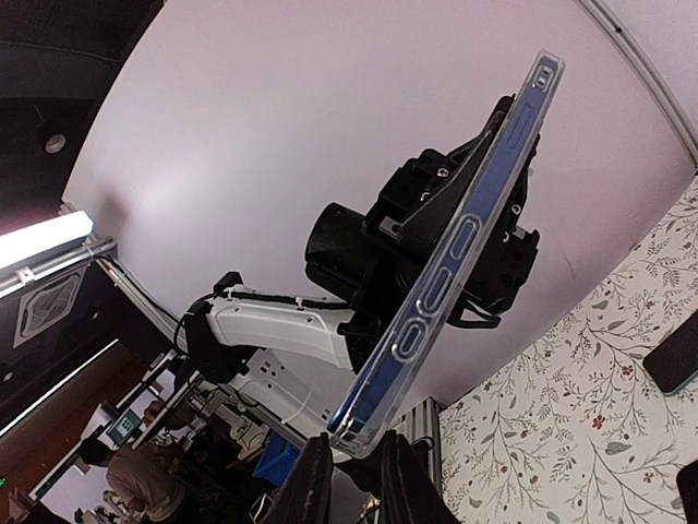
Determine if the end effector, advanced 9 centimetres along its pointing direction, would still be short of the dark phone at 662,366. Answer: Yes.
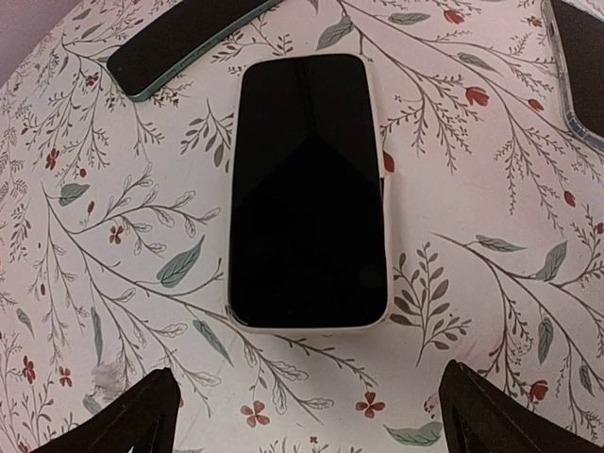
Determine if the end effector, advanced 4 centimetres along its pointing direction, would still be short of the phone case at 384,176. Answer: Yes.
